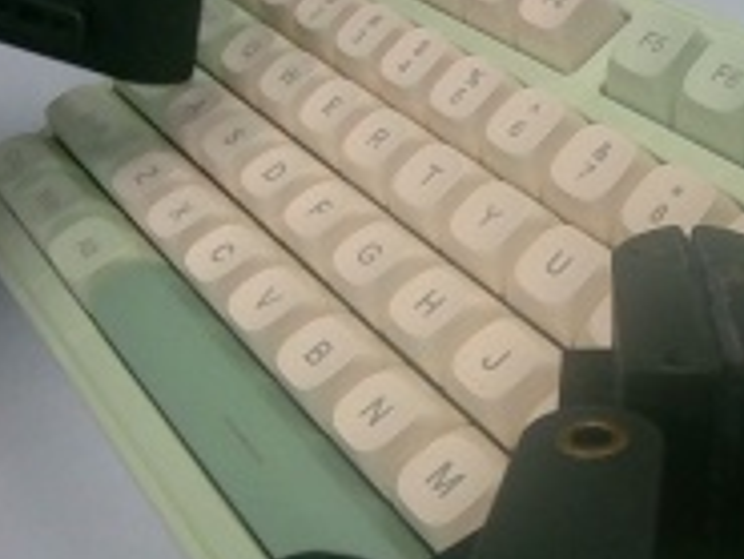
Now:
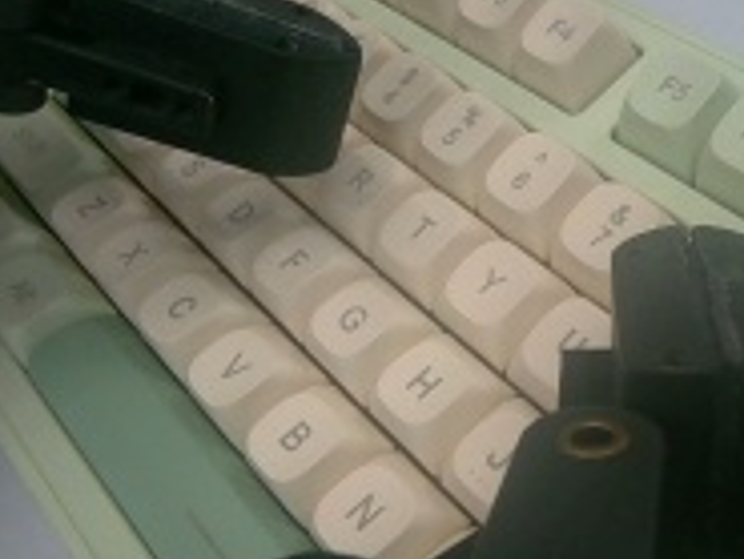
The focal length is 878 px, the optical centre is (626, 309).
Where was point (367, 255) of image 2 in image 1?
[384, 202]
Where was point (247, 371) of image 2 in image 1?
[277, 302]
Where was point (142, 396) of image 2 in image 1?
[188, 328]
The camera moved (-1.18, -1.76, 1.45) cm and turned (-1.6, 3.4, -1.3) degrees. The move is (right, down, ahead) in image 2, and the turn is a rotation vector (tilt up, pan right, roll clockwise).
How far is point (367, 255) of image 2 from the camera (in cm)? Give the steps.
Same point in image 1: (384, 202)
Lens distortion: small
Corrected for the turn = (384, 202) rotated by (1.6, -3.4, 1.3) degrees = (329, 169)
Parallax in y = 169 - 255 = -86 px
Pixels from centre = 169 - 309 = -140 px
Depth = (focal length * move down - pixels from centre * move ahead) / parallax = (878 * (-1.76) - (-140) * 1.45) / (-86) = (-1545.28 - (-203)) / (-86) = -1342.28 / (-86) = 15.6 cm
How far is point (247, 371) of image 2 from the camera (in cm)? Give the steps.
Same point in image 1: (277, 302)
Lens distortion: small
Corrected for the turn = (277, 302) rotated by (1.6, -3.4, 1.3) degrees = (215, 268)
Parallax in y = 268 - 371 = -103 px
Pixels from centre = 268 - 309 = -41 px
Depth = (focal length * move down - pixels from centre * move ahead) / parallax = (878 * (-1.76) - (-41) * 1.45) / (-103) = (-1545.28 - (-59.45)) / (-103) = -1485.83 / (-103) = 14.4 cm
